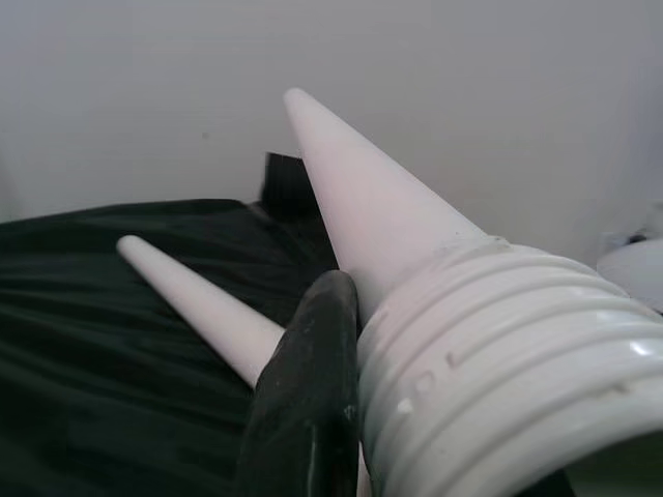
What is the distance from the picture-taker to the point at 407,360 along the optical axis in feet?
0.211

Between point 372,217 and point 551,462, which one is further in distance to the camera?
point 372,217

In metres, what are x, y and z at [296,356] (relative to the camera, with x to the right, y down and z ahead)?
(-0.005, 0.017, 0.063)

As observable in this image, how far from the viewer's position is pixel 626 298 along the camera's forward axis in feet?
0.224

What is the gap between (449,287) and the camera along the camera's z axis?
2.64 inches

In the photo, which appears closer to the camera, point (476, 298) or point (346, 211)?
point (476, 298)

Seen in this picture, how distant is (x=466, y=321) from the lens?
0.063m

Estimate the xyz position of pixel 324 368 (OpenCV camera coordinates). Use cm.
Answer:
(-0.1, 1.8, 6.0)

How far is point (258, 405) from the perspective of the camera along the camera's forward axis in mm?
62

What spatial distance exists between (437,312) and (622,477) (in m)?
0.036

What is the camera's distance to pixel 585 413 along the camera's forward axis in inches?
2.15

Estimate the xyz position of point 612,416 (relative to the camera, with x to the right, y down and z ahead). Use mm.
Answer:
(36, 22, 54)

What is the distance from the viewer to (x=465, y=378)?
0.201 ft

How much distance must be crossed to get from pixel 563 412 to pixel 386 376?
0.024 meters

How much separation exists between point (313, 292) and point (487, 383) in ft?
0.111

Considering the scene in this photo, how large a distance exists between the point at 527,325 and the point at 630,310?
20 mm

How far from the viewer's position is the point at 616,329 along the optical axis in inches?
2.51

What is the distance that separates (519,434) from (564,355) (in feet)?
0.045

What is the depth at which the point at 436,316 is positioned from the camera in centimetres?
6.5

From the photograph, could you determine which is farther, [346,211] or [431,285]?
[346,211]

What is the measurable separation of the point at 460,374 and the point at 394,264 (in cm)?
2.8
